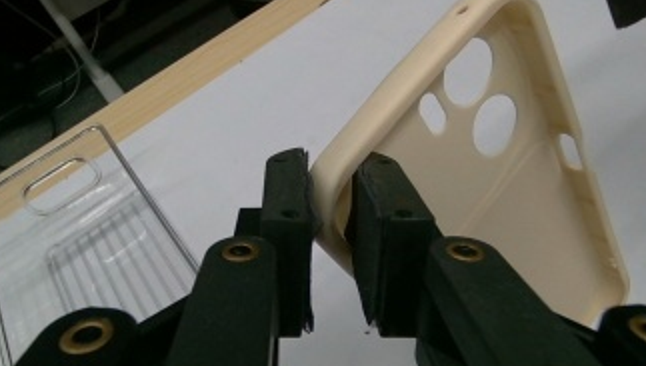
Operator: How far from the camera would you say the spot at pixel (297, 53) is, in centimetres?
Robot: 42.9 cm
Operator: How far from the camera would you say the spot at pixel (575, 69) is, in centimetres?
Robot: 35.1 cm
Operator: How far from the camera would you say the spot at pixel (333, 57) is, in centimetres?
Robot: 41.4 cm
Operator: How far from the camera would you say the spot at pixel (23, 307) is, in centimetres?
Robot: 30.0 cm
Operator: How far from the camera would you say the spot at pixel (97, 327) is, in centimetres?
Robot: 6.0 cm
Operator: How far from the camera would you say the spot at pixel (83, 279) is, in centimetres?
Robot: 30.6 cm
